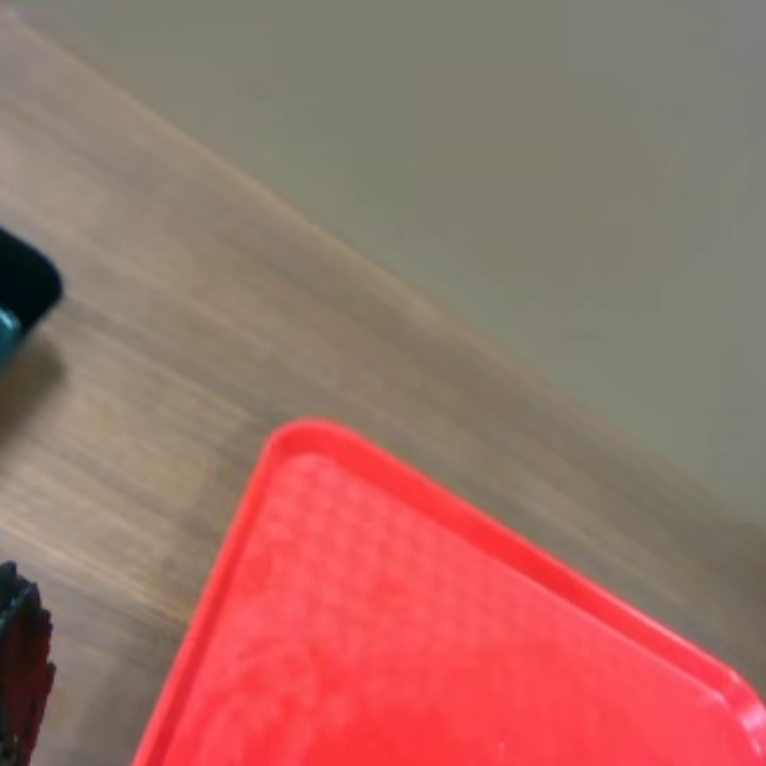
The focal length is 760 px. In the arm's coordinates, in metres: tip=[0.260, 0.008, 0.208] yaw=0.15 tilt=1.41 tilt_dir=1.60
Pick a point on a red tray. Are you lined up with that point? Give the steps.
Red tray: pixel (402, 641)
Where the gripper would land if it went straight down: below the image
Gap right in the image ≈ 0.148 m
Gap up in the image ≈ 0.157 m
Image right, in the arm's axes = (cos(yaw), sin(yaw)) = (cos(0.15), sin(0.15)) = (0.989, 0.149)
Image up, in the arm's axes = (-sin(yaw), cos(yaw)) = (-0.149, 0.989)
Move = gap right · image right + gap up · image up = 0.148 · (0.989, 0.149) + 0.157 · (-0.149, 0.989) = (0.123, 0.177) m
New position = tip + move = (0.260, 0.008) + (0.123, 0.177) = (0.383, 0.185) m
Distance to move = √(0.123² + 0.177²) = 0.216 m
Lined up (within 0.02 m)? 0.216 ≥ 0.02, so no
